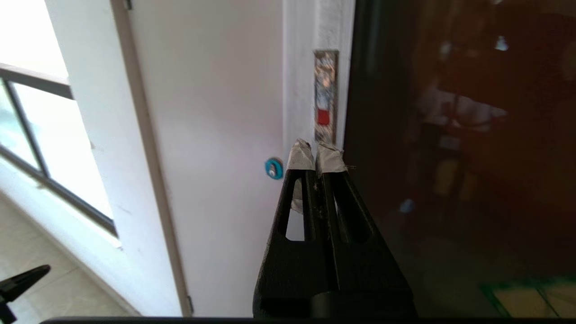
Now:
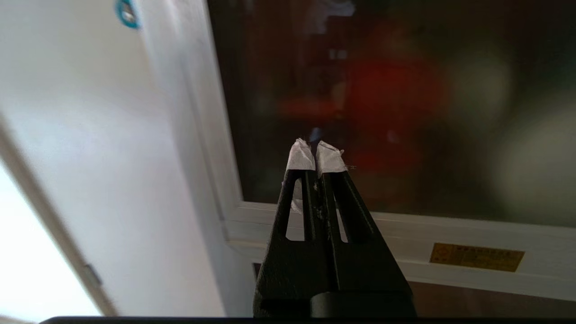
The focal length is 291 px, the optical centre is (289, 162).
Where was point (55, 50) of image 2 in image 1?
[210, 166]
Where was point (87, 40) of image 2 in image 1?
[234, 169]
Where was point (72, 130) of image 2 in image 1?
[205, 214]
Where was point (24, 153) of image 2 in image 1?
[170, 212]
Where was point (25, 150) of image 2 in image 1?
[171, 212]
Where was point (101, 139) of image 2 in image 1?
[223, 229]
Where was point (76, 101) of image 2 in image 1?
[214, 200]
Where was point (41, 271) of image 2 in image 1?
[155, 286]
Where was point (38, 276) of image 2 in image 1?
[152, 288]
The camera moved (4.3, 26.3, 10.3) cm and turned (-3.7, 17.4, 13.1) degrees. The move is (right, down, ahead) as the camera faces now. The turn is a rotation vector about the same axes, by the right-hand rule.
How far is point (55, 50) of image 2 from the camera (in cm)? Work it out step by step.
Match in image 1: (210, 166)
Lens distortion: small
Corrected for the turn = (210, 166) rotated by (3.7, -17.4, -13.1) degrees = (105, 178)
Parallax in y = 178 - 50 = 128 px
Pixels from centre = 178 - 162 = 16 px
Depth = (focal length * move down - pixels from centre * move ahead) / parallax = (291 * 26.3 - 16 * 10.3) / 128 = (7653.3 - 164.8) / 128 = 7488.5 / 128 = 58.5 cm
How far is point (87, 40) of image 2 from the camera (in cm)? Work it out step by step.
Match in image 1: (234, 169)
Lens distortion: small
Corrected for the turn = (234, 169) rotated by (3.7, -17.4, -13.1) degrees = (136, 175)
Parallax in y = 175 - 40 = 135 px
Pixels from centre = 175 - 162 = 13 px
Depth = (focal length * move down - pixels from centre * move ahead) / parallax = (291 * 26.3 - 13 * 10.3) / 135 = (7653.3 - 133.9) / 135 = 7519.4 / 135 = 55.7 cm
